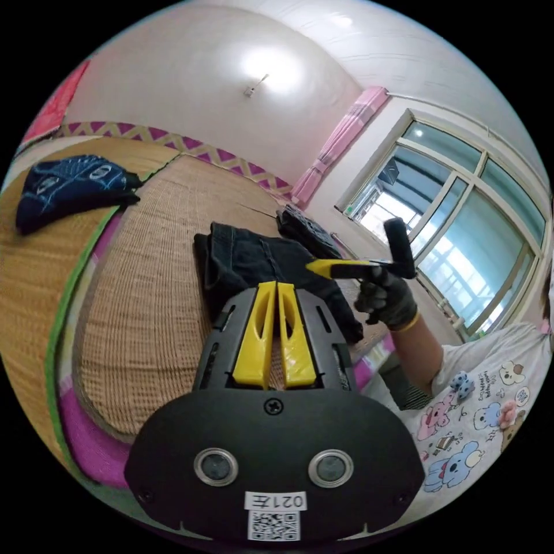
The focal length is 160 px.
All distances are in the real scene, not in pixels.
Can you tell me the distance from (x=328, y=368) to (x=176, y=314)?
9.00 inches

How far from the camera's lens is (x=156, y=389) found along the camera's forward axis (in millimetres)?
126

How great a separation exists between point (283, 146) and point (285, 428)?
2280 mm

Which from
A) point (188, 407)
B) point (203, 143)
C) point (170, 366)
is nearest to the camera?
point (188, 407)

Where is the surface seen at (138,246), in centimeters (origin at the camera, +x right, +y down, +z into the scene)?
(-27.4, -6.8, 23.9)

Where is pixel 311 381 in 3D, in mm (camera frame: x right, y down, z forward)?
(13, 42, 61)

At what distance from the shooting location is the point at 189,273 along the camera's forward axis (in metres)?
0.280

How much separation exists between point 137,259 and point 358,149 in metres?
2.256

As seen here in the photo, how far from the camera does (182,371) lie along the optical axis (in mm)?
161

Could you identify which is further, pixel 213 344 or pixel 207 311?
pixel 207 311

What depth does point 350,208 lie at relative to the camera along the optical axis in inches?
61.78

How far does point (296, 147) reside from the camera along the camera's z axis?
5.288ft

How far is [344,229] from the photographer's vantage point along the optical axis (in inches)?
60.96

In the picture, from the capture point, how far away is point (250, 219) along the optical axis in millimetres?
657

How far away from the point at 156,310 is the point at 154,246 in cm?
15.6

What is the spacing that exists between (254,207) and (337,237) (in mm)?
1026

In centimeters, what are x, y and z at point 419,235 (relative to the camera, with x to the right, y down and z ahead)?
(126.8, -42.3, 112.1)

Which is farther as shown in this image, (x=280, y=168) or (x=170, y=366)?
(x=280, y=168)

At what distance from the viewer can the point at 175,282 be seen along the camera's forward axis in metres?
0.247

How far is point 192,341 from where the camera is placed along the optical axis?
19.9 cm

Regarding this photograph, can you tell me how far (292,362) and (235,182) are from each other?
141.9 cm

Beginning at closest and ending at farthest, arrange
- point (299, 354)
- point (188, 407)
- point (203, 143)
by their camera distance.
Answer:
1. point (188, 407)
2. point (299, 354)
3. point (203, 143)

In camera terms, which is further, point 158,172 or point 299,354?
point 158,172
